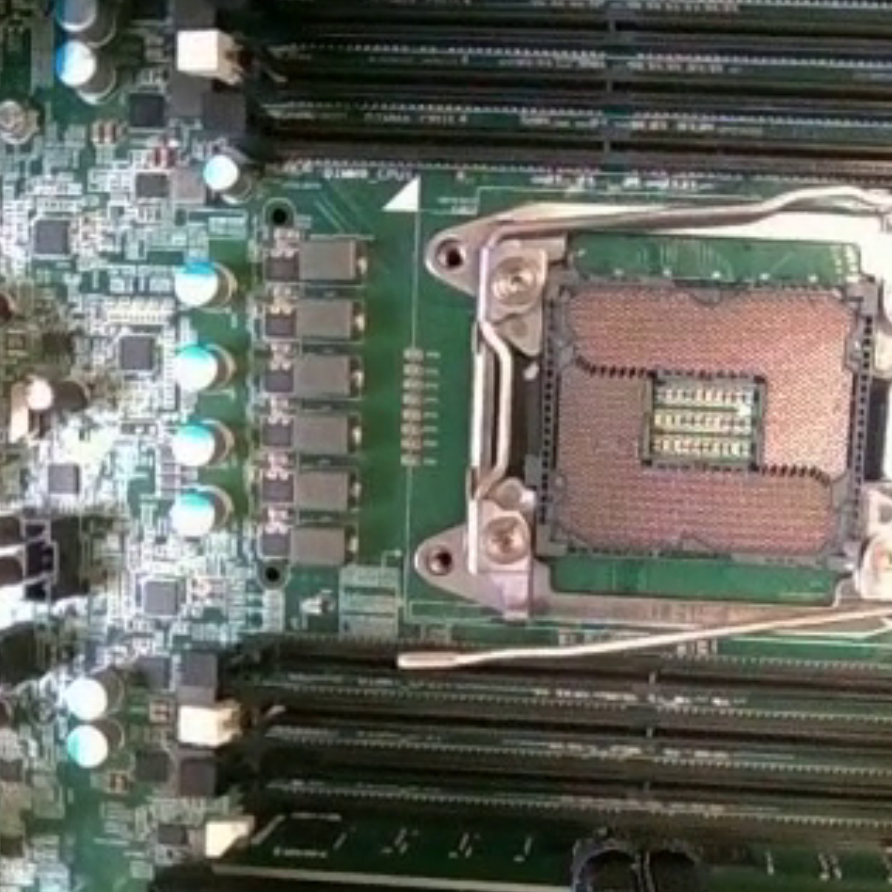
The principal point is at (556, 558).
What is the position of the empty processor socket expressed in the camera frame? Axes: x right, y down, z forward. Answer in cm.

[2.6, -2.5, 20.3]

